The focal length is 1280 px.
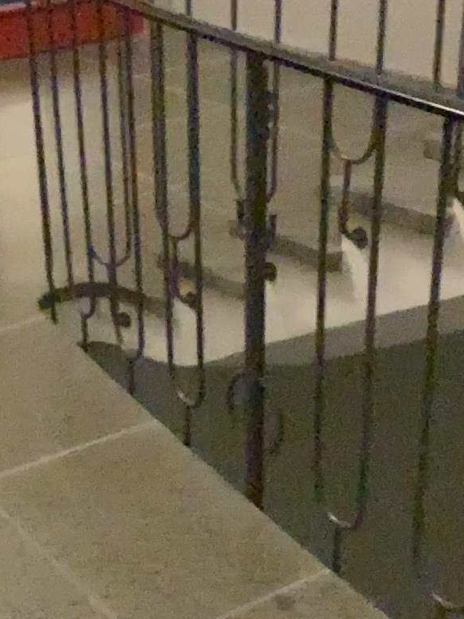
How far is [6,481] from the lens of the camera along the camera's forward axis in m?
2.67

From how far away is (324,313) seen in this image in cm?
268

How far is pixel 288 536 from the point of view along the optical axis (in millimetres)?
2417

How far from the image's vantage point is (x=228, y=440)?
280 centimetres

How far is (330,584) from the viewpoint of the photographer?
2305 mm

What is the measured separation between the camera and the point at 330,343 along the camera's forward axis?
8.27 ft

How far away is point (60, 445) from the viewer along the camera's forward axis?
2.81 m

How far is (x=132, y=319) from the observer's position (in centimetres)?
338
